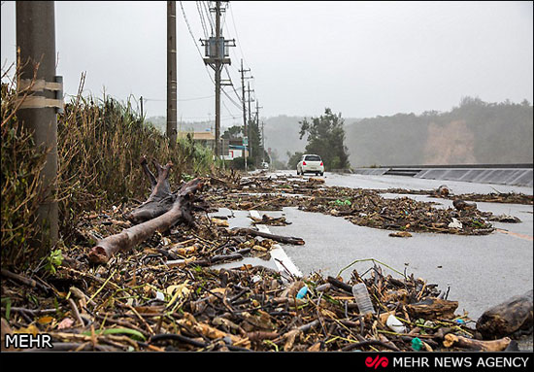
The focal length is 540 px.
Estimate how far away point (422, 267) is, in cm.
359.6
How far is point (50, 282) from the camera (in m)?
3.44
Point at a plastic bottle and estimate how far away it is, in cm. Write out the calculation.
Pixel: (362, 298)
Opposite edges: (357, 284), (368, 312)
Apparent size = √((368 - 357)² + (312 - 284)²) = 30 px
Physical size ≈ 19.7 cm
Depth = focal length · physical size / apparent size = 540 · 19.7 / 30 = 354.6 cm
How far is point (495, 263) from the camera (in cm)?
310.0
